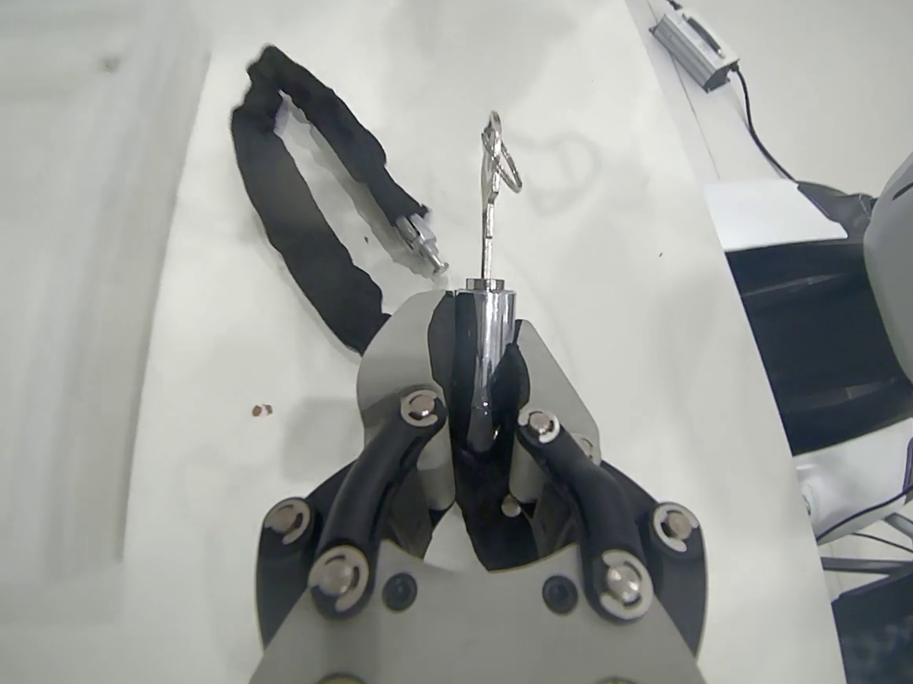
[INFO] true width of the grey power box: 14.2 centimetres
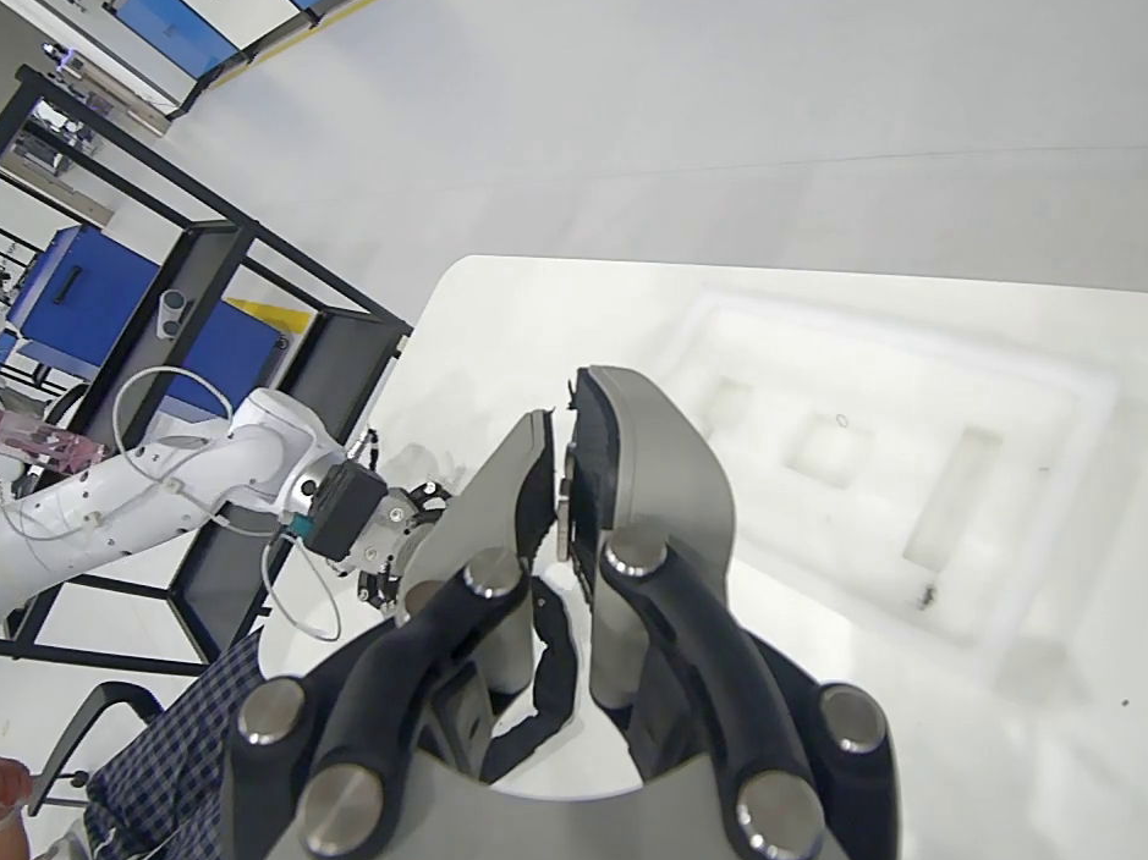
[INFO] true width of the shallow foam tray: 21.3 centimetres
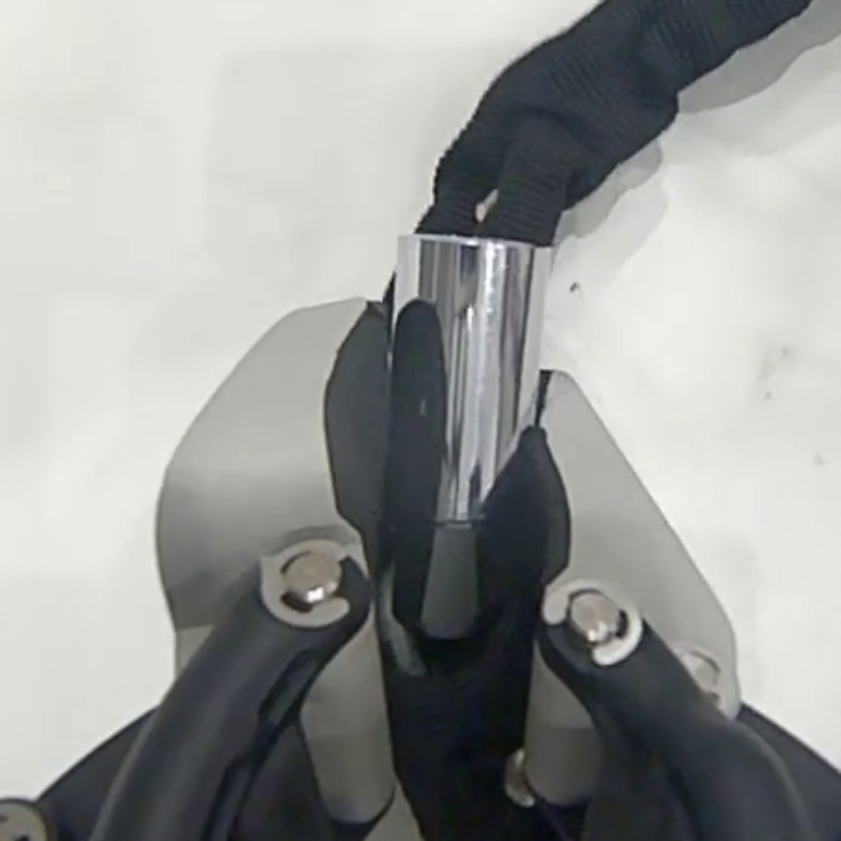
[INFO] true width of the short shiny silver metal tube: 1.6 centimetres
